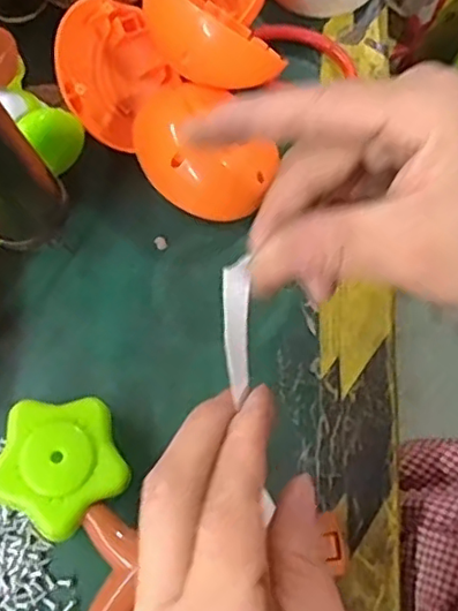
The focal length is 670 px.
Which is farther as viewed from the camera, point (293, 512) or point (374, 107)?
point (293, 512)

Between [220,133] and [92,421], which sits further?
[92,421]

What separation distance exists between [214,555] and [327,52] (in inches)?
13.53

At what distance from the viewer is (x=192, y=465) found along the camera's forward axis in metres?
0.202

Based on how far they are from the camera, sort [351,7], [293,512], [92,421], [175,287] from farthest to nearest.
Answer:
[351,7] > [175,287] > [92,421] > [293,512]

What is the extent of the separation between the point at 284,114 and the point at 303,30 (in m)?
0.258

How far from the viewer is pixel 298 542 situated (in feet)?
0.691

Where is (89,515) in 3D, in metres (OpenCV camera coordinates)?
(-0.069, 0.104, 0.339)

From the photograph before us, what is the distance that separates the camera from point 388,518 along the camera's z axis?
36.3 centimetres

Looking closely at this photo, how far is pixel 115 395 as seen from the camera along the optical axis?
0.381m

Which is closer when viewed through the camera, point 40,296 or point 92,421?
point 92,421

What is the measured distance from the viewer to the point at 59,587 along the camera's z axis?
0.354 m

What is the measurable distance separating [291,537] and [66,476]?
0.157 m

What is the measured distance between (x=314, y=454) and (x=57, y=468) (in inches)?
5.37

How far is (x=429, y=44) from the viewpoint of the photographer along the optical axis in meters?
0.966

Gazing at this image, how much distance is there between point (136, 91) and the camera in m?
0.423

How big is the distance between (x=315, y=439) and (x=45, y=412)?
0.145m

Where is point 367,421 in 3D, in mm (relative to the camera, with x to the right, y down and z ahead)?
(76, 64, 377)

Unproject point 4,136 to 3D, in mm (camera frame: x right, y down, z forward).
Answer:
(-91, -69, 270)

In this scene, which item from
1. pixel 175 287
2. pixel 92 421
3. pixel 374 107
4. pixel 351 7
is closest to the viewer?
pixel 374 107

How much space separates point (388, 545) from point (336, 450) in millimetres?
55

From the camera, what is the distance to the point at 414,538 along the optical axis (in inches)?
14.93

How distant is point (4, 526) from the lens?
0.360 m
